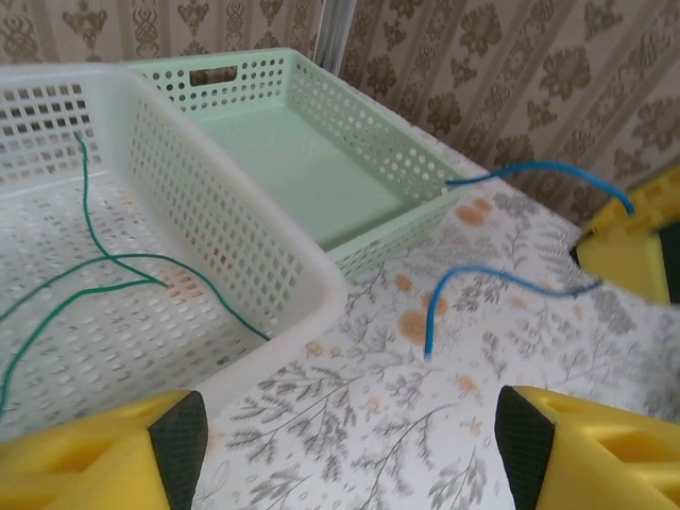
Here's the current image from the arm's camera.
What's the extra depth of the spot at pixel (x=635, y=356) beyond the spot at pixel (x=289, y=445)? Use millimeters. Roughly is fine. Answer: 150
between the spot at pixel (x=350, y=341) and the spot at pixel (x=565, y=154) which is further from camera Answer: spot at pixel (x=565, y=154)
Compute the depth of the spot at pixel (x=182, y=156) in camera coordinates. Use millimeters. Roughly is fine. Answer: 358
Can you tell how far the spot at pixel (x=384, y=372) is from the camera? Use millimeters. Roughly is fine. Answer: 358
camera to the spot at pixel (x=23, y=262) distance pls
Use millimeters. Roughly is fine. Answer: 339
